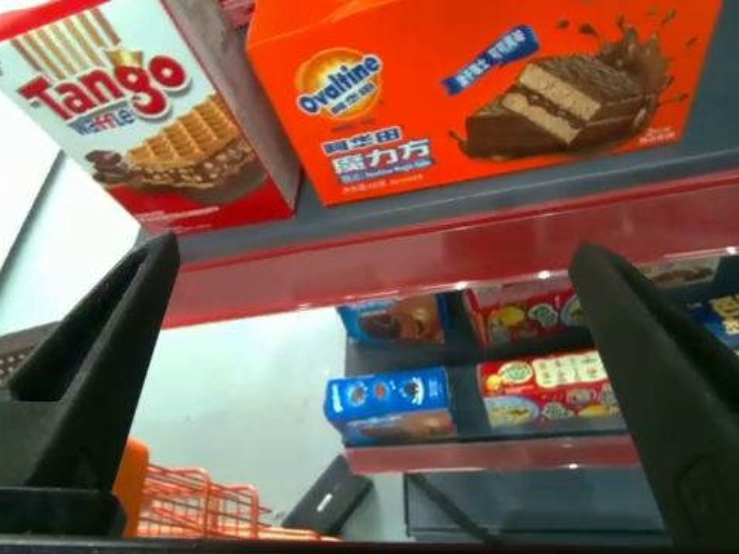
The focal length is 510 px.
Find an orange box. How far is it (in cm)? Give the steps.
Location: (434, 93)
Opposite edges: (273, 102), (690, 102)
Apparent size = 690 - 273 = 417 px
True size ~ 17.4 cm
Depth = focal length * true size / apparent size = 510 * 17.4 / 417 = 21.3 cm
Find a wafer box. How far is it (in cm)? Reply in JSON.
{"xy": [123, 70], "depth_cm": 20.1}
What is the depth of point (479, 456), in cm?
54.5
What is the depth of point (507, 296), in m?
0.525
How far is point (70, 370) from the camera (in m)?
0.088
